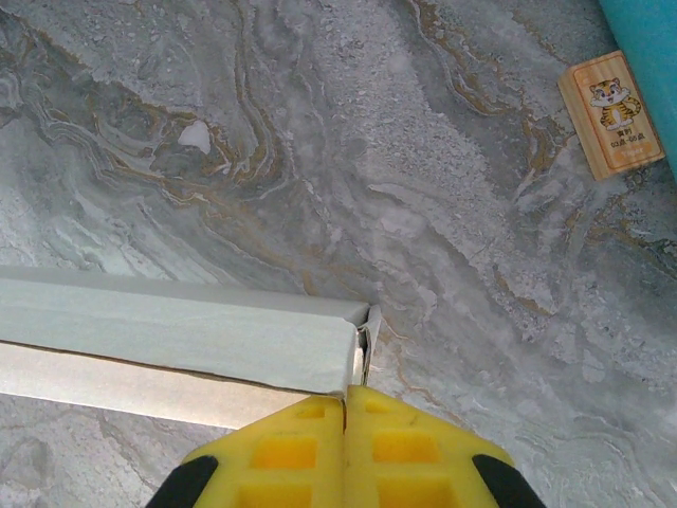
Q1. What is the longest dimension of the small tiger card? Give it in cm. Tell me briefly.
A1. close to 6.0 cm

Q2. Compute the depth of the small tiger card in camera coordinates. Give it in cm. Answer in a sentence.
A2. It's roughly 20.8 cm from the lens.

